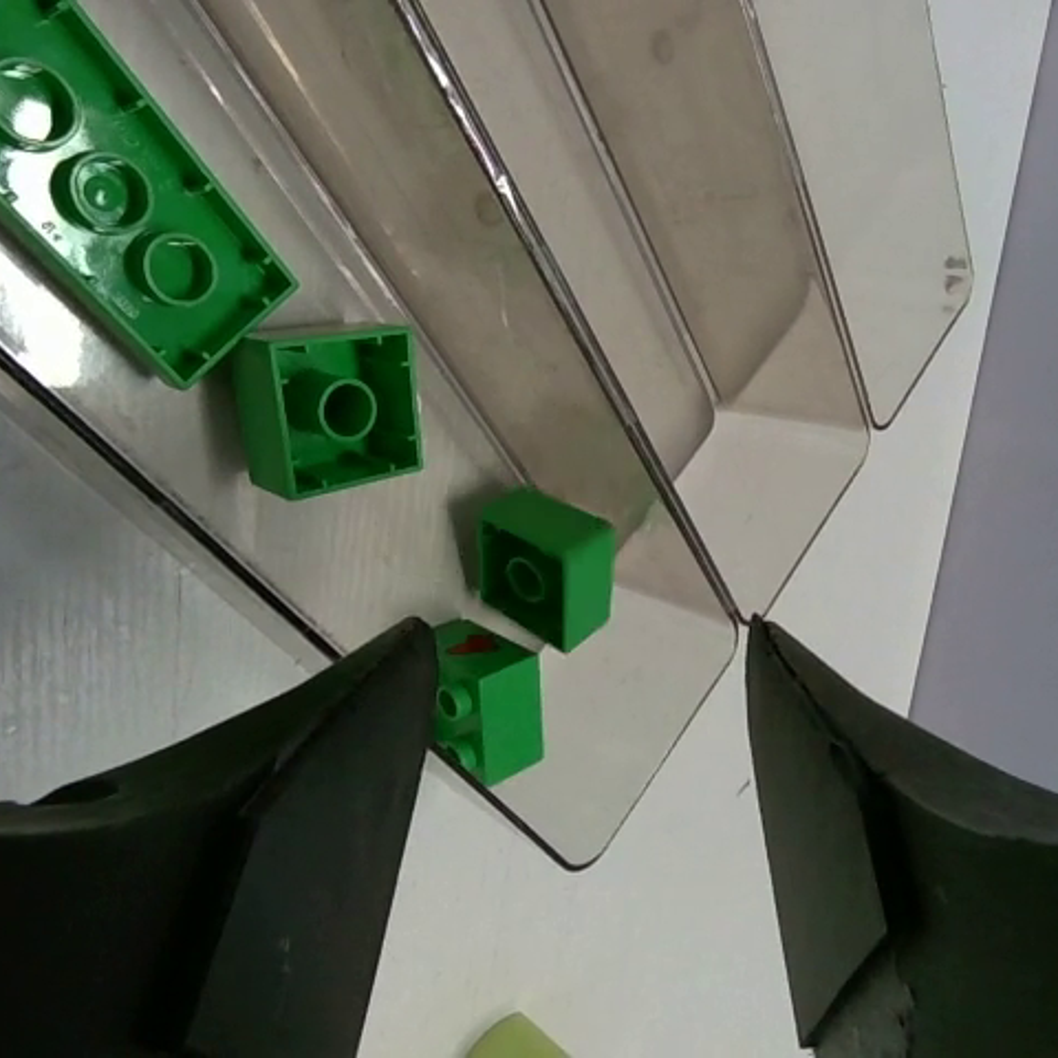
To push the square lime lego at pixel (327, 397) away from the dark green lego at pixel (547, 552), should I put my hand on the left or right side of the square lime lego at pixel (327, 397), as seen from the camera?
right
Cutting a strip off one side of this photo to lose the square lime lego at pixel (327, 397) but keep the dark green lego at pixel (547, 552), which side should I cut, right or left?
left
